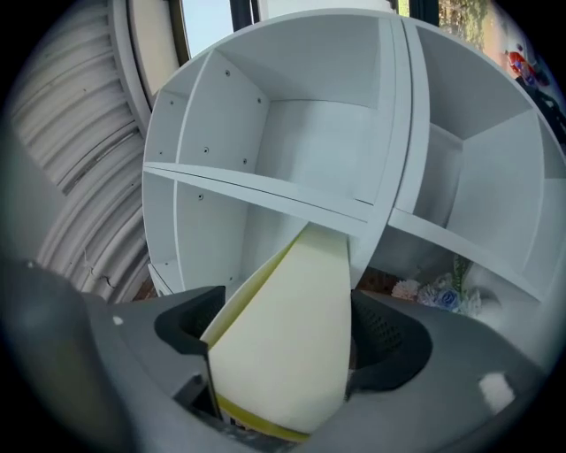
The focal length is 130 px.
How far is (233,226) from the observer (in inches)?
15.10

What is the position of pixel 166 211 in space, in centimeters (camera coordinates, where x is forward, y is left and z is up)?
(41.0, 45.6, 5.4)

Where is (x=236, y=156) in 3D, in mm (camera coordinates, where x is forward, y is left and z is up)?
(302, 123, 173)

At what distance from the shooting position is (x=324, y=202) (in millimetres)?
113

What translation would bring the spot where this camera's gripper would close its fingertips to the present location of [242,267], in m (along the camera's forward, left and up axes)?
(0.381, 0.158, -0.112)

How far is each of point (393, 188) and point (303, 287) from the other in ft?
0.339

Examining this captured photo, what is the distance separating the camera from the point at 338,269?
0.322ft

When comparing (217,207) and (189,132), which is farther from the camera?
(217,207)

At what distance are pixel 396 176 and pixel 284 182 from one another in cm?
9.9

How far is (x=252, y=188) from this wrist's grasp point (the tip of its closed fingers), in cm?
10.2

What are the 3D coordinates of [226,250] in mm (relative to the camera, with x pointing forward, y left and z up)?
(392, 183, -81)

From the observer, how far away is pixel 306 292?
79mm

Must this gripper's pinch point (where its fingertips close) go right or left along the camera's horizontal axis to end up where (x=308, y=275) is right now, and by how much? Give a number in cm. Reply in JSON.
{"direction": "right", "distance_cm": 2.4}

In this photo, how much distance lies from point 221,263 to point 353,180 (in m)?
0.437

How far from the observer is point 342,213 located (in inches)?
4.26

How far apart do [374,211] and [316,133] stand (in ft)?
1.001

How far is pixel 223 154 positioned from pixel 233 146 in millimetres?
35

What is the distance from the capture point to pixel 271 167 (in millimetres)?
366

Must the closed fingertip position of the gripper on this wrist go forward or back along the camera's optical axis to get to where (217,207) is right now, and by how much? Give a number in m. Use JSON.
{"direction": "forward", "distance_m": 0.200}

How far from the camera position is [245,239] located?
0.452 meters

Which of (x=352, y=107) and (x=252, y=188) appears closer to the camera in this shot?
(x=252, y=188)

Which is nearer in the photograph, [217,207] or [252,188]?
[252,188]

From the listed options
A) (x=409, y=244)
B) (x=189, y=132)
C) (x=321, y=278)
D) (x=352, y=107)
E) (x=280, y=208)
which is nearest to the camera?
(x=321, y=278)

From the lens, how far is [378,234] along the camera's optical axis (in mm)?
99

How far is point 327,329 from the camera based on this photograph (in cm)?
5.5

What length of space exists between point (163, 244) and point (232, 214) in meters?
0.371

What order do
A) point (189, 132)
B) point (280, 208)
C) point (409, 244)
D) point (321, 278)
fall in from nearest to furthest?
1. point (321, 278)
2. point (280, 208)
3. point (189, 132)
4. point (409, 244)
